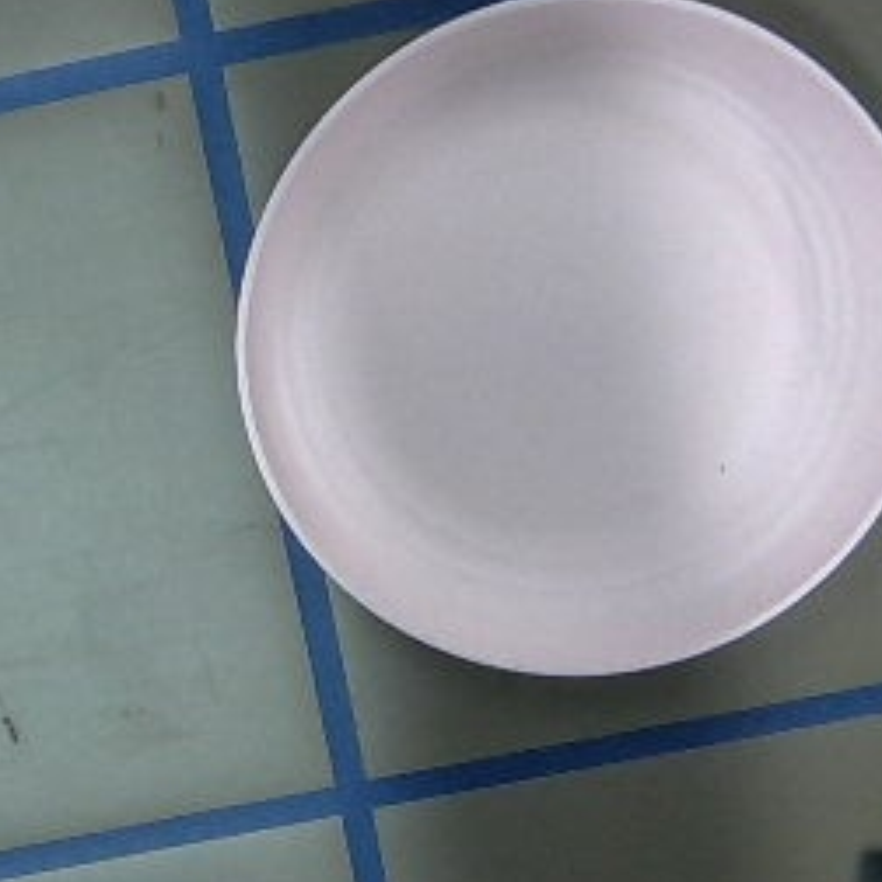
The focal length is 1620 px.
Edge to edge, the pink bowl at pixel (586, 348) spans 19.9 centimeters.
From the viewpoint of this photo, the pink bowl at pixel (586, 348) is 48.4 centimeters away.
